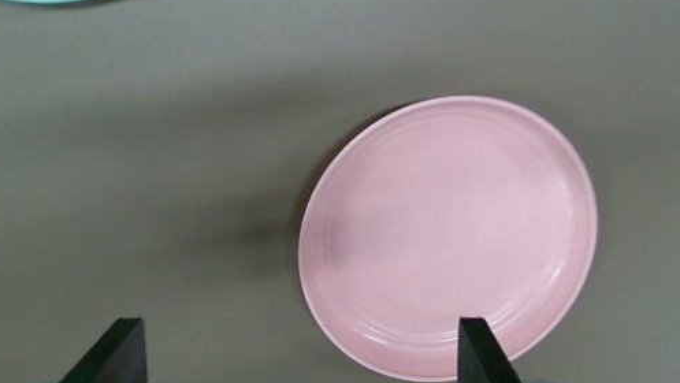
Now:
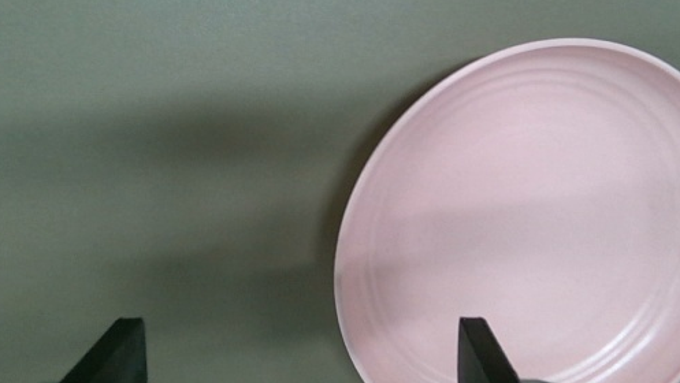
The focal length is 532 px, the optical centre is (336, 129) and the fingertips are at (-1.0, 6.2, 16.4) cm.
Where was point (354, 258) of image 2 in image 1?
[316, 219]
